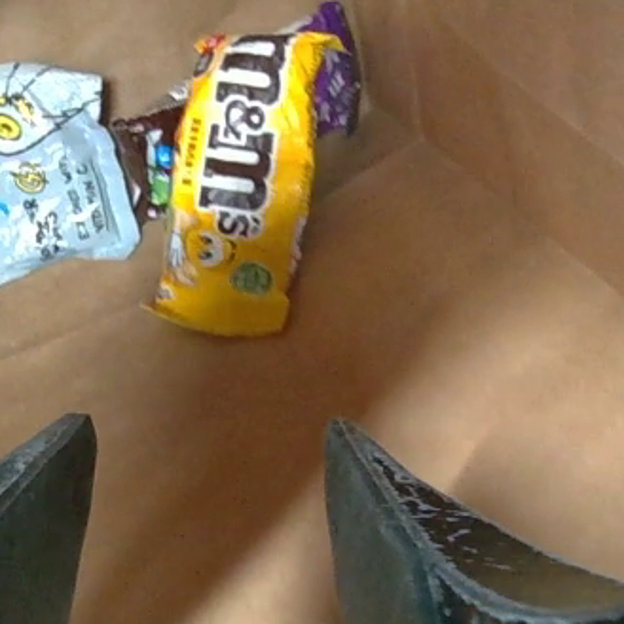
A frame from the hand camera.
For the yellow-orange packet at (236, 192) to have a smaller x coordinate than the purple wrapper at (336, 74), which way must the x-axis increase across the image: left or right?
Right

Claim one: the purple wrapper at (336, 74) sits left of the yellow-orange packet at (236, 192). Claim two: the purple wrapper at (336, 74) sits right of the yellow-orange packet at (236, 192). Which claim is true, the first claim or the second claim?
The second claim

